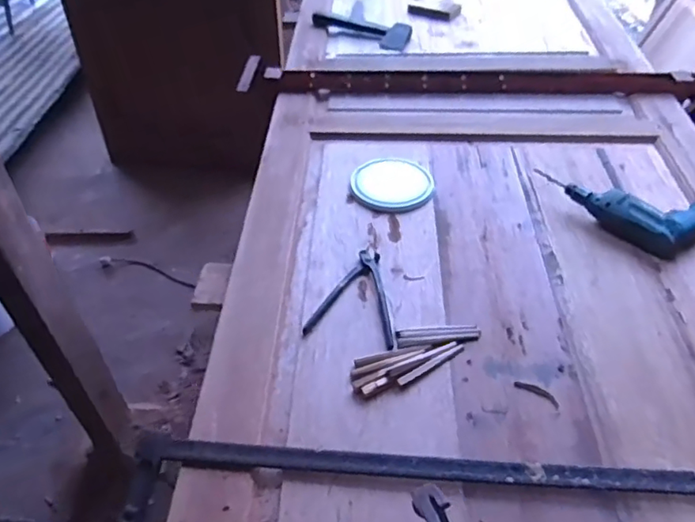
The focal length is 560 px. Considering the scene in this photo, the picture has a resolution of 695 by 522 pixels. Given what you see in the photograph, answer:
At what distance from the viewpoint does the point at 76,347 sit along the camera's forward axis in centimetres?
132.2

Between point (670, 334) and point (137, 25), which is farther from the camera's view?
point (137, 25)

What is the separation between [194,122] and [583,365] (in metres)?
2.071

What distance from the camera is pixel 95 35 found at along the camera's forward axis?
2.374 metres

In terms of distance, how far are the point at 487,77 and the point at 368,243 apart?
690 mm

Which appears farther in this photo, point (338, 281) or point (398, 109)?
point (398, 109)

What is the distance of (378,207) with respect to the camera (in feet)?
3.725

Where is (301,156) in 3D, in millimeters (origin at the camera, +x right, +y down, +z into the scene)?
(-105, -238, 1273)

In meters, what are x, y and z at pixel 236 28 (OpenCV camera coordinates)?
(-0.461, -0.965, 2.326)

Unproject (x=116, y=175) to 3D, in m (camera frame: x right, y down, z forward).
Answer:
(-1.098, -0.408, 2.612)

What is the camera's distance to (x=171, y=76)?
242.7cm

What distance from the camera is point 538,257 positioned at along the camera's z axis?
1.031 metres

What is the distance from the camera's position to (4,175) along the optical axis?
105.0 cm

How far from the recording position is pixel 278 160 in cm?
125.3

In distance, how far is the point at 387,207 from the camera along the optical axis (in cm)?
113.5

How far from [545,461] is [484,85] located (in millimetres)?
1012

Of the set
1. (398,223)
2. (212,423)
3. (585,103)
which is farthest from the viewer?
(585,103)

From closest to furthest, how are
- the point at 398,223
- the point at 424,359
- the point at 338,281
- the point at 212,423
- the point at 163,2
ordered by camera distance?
the point at 212,423 < the point at 424,359 < the point at 338,281 < the point at 398,223 < the point at 163,2

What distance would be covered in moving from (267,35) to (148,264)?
1.073 metres

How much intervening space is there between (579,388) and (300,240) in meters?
0.537

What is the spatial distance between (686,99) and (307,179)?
97.9 centimetres

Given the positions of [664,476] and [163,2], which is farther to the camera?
[163,2]

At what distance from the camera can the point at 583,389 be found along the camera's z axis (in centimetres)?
83.0
